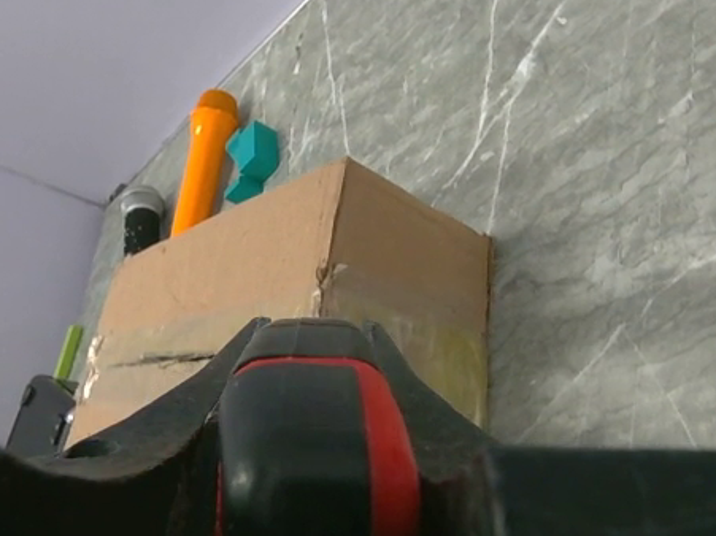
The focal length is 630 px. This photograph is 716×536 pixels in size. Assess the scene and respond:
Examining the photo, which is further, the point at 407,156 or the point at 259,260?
the point at 407,156

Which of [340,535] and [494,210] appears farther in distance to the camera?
[494,210]

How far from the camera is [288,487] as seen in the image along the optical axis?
0.213 ft

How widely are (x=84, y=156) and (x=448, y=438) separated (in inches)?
37.44

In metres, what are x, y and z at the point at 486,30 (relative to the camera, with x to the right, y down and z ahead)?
(0.081, -0.151, 0.394)

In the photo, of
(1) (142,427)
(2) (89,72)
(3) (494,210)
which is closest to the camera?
(1) (142,427)

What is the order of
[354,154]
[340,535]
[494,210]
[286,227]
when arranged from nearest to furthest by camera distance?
[340,535], [286,227], [494,210], [354,154]

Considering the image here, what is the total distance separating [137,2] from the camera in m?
0.677

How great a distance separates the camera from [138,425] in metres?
0.086

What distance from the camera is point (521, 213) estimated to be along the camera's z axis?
1.053ft

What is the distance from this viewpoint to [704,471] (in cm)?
3.3

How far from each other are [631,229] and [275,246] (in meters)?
0.156

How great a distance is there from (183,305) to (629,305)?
221mm

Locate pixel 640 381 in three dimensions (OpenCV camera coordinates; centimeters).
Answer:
(11.0, 4.4, 24.6)

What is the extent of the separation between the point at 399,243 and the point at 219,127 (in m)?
0.403

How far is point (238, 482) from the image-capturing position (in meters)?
0.066

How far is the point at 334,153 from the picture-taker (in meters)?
0.486

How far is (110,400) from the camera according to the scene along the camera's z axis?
0.369m

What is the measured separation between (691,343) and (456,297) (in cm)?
10.2

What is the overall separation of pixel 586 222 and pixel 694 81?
0.246 ft

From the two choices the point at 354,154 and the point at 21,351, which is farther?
the point at 21,351

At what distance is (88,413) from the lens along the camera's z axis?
0.392 metres

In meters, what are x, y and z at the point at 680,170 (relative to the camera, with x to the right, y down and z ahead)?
(0.135, -0.041, 0.264)
